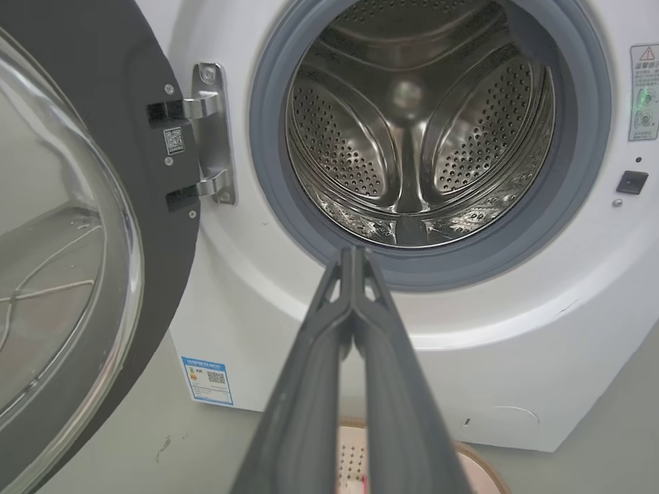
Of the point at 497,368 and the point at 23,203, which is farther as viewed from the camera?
the point at 497,368

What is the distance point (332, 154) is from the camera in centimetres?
75.1

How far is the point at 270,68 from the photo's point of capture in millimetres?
309

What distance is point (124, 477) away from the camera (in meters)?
0.528

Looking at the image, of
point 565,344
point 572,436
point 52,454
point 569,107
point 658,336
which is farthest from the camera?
point 658,336

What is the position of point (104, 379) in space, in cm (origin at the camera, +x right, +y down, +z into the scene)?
(-14.1, 8.3, 22.5)

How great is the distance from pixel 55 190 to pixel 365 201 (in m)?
0.620

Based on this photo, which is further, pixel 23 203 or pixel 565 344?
pixel 565 344

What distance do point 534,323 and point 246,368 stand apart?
15.85 inches

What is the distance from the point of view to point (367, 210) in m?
0.784

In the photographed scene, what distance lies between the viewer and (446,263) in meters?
0.405

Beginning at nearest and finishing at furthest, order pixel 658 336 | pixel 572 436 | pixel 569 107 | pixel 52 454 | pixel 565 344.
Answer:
pixel 52 454 → pixel 569 107 → pixel 565 344 → pixel 572 436 → pixel 658 336

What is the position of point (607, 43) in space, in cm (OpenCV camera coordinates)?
(22.6, -16.7, 24.6)

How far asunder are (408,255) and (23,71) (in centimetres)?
39.4

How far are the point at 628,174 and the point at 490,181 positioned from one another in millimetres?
419

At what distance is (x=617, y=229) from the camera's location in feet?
1.059

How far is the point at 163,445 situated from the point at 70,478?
0.131m

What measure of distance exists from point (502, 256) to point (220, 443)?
524 mm

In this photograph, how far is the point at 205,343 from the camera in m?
0.506

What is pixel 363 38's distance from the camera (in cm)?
60.2

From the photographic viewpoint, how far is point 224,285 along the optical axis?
437 millimetres

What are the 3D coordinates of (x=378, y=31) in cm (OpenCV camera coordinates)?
(8.7, -38.9, 59.2)

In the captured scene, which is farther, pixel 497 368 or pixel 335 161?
pixel 335 161
